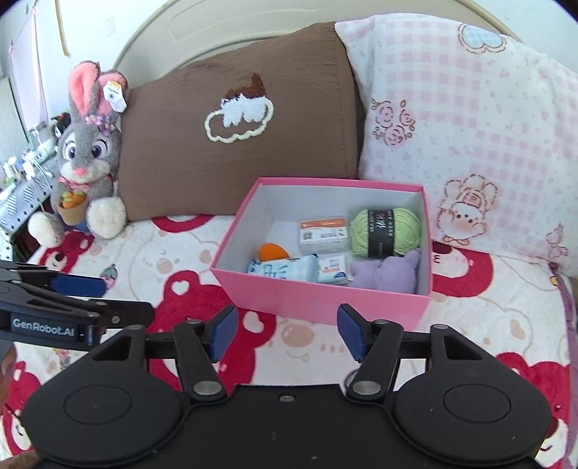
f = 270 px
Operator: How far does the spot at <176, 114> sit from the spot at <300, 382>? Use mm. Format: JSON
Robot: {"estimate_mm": 563}
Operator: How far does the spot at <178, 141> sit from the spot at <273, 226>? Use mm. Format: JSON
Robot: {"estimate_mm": 276}
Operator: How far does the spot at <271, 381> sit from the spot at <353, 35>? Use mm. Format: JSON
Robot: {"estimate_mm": 532}
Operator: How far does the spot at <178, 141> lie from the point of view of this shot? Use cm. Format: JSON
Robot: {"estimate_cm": 50.7}
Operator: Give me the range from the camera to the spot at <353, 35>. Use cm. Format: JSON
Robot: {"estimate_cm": 31.1}
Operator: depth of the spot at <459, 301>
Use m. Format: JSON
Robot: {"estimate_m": 0.353}
